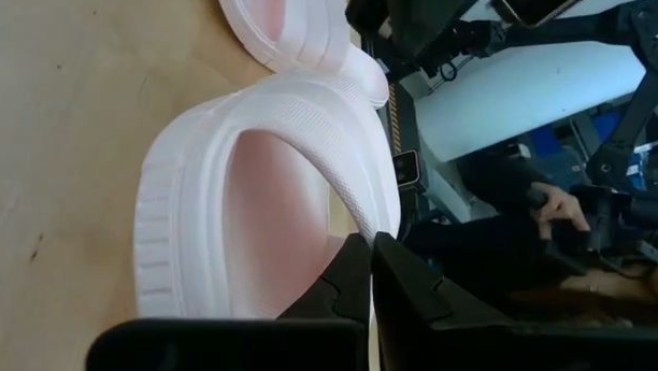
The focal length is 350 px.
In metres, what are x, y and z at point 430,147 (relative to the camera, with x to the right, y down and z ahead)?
(0.758, -0.281, 2.606)

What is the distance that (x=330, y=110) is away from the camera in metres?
0.12

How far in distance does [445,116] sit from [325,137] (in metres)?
2.60

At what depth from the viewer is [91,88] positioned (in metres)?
0.18

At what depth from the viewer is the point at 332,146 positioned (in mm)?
116

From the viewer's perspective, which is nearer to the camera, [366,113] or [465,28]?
[366,113]

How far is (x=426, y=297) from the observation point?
2.53 inches

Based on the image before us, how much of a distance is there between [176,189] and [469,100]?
2.63 meters

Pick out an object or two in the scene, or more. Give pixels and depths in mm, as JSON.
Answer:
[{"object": "strap", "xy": [366, 183], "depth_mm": 117}]

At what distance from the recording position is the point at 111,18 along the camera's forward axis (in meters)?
0.20

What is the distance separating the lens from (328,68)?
334 mm

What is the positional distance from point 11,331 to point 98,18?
0.546 ft

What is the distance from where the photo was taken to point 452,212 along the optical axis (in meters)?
0.83

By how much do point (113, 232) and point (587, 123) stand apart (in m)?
2.90

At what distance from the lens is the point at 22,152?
148 mm

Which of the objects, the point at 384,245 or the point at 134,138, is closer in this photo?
the point at 384,245

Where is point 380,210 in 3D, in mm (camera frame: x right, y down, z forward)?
(17, 8, 118)

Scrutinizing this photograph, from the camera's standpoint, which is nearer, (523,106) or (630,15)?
(630,15)
